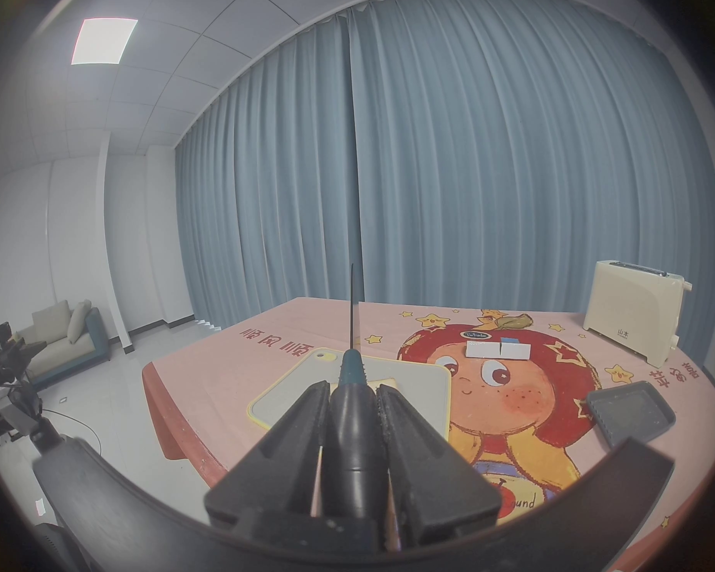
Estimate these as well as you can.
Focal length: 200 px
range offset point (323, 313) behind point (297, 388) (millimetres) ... 316
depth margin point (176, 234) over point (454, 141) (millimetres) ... 1539
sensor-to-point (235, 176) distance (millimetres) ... 1495
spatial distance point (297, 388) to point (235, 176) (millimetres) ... 1955
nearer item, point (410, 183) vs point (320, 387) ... point (320, 387)
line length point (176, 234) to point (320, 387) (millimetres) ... 3642
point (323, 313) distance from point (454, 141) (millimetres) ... 1011
